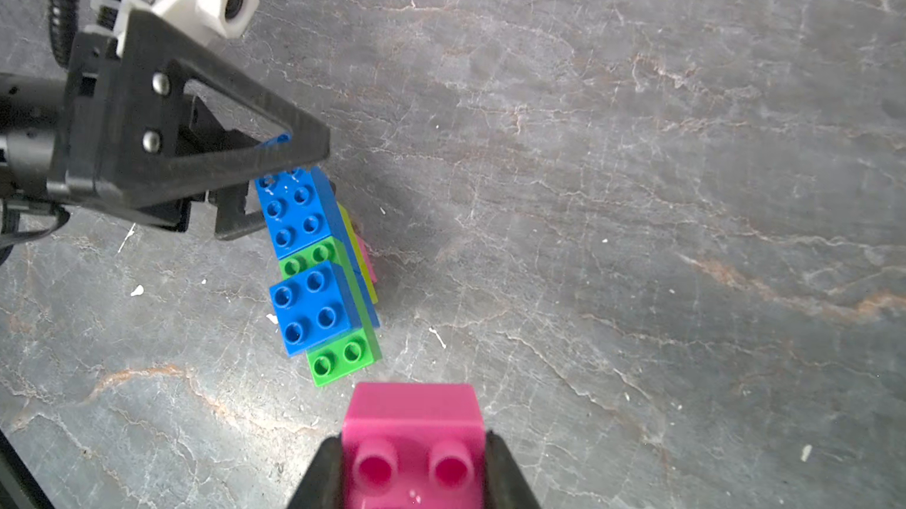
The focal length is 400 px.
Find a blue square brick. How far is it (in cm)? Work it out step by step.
Location: (312, 299)
Edge pixels: (278, 320), (351, 293)
Apparent span = sqrt((351 - 278)^2 + (320 - 293)^2) = 78 px
Physical span ≈ 3.6 cm
Distance = focal length * physical span / apparent span = 400 * 3.6 / 78 = 18.5 cm
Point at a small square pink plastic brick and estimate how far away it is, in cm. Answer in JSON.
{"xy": [413, 431], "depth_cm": 8.6}
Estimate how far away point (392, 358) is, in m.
0.26
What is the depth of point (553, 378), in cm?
24.2
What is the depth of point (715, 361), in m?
0.23
